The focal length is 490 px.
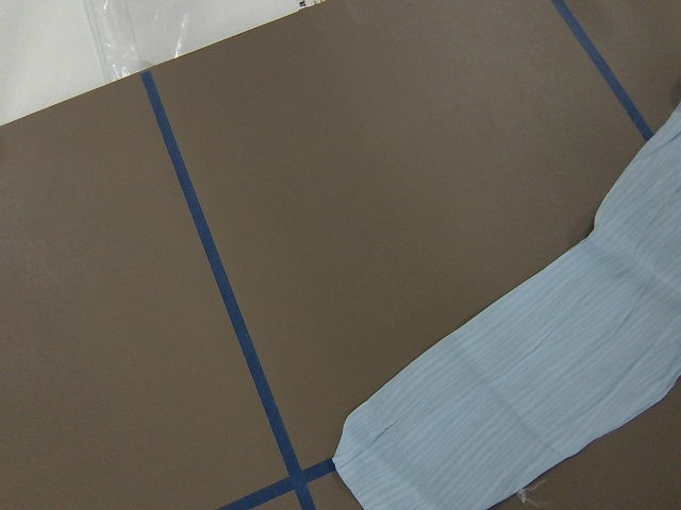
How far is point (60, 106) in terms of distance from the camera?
0.471 m

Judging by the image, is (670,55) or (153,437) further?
(670,55)

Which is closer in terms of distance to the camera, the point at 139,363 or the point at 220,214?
the point at 139,363

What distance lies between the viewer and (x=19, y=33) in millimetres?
594

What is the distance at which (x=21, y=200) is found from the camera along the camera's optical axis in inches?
17.59

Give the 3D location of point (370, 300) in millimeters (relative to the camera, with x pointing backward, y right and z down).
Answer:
(-415, 25, 35)

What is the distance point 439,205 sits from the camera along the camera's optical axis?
434mm

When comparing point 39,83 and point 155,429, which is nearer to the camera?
point 155,429

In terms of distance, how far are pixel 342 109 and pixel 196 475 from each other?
1.103ft

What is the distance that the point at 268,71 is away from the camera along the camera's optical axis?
47.4 centimetres

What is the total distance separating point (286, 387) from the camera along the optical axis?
0.398 meters

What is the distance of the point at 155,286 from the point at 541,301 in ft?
1.062

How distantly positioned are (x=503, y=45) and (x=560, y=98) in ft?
0.246

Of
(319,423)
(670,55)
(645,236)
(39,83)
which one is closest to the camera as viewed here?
(319,423)

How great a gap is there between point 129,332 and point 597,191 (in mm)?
420

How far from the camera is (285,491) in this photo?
1.243 feet

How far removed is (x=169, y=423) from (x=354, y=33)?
0.392m

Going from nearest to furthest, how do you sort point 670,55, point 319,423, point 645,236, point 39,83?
point 319,423
point 645,236
point 670,55
point 39,83

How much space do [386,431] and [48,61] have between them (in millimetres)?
566

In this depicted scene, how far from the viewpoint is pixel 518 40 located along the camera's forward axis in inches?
18.72

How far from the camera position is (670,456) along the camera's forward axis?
379mm

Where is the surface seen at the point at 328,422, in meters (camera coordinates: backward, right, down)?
(-0.391, -0.010, 0.130)

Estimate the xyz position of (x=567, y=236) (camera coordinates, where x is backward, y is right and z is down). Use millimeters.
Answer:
(-425, 195, -19)
